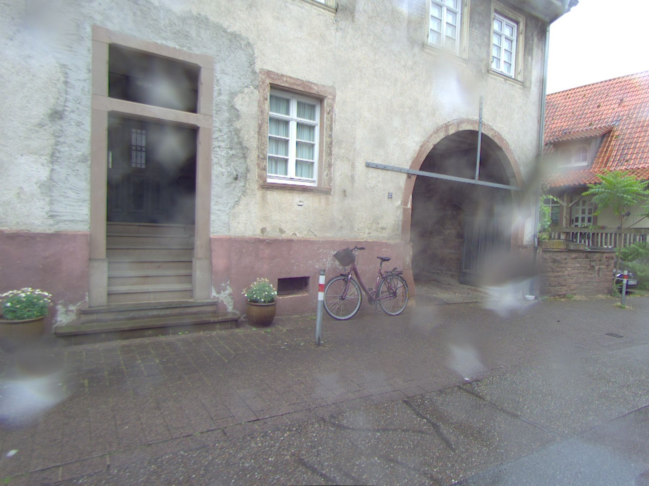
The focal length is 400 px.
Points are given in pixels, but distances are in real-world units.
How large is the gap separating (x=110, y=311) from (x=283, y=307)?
2.46 m

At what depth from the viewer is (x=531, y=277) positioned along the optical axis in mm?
10111

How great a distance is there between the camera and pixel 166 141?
7.20 meters

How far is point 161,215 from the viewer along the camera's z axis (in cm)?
726

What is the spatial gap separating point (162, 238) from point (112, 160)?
59.0 inches

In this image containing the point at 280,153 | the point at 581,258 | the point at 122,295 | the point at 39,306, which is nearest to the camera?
the point at 39,306

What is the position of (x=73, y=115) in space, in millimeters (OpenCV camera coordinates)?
(-3026, -1482, 4918)

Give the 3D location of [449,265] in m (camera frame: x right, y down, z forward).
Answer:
(3.72, 0.63, 11.78)

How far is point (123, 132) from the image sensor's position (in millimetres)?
6908

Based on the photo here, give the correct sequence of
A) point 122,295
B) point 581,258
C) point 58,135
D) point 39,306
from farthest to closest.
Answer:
point 581,258, point 122,295, point 58,135, point 39,306

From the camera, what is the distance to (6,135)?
459 centimetres

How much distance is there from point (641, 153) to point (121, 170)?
19.9 meters

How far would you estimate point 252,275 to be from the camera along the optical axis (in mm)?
6077

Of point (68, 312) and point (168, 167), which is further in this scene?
point (168, 167)

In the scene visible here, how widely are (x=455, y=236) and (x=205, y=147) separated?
816cm

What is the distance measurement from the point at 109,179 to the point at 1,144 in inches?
86.3

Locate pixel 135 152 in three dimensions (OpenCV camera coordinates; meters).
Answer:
(-3.29, -1.53, 7.08)

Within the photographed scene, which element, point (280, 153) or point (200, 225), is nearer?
point (200, 225)

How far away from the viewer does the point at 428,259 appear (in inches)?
490

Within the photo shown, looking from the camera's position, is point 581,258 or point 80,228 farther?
point 581,258

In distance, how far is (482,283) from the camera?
1059 centimetres

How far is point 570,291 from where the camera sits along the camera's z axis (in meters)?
10.8

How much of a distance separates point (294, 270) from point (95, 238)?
2.80 metres
